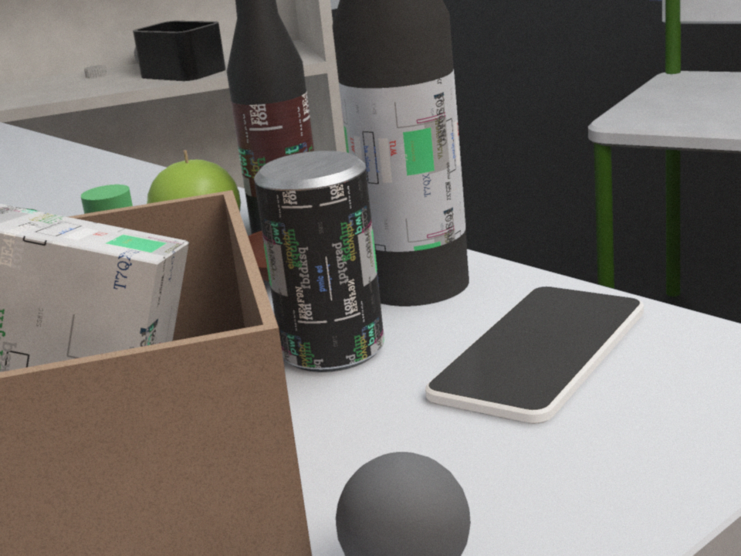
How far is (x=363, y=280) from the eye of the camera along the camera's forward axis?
25.91 inches

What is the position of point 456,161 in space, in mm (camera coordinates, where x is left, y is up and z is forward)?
(-57, 77, 735)

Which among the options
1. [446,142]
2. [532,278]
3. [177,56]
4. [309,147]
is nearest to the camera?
[446,142]

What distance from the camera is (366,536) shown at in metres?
0.448

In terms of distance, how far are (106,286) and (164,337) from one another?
0.059 metres

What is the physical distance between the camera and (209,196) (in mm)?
623

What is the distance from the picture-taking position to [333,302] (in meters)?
0.652

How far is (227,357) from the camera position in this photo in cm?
44.7

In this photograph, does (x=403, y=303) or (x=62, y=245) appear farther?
(x=403, y=303)

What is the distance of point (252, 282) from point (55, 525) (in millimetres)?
132

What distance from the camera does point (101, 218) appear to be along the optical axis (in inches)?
24.18

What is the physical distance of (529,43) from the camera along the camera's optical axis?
4881mm

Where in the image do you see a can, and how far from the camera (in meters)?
(321, 259), 0.641 meters

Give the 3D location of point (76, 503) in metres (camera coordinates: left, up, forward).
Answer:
(0.121, -0.093, 0.456)

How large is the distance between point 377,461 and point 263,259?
39.9 cm

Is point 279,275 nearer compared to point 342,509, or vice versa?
point 342,509

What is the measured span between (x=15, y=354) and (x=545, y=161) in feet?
9.368

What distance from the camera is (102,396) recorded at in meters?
0.441
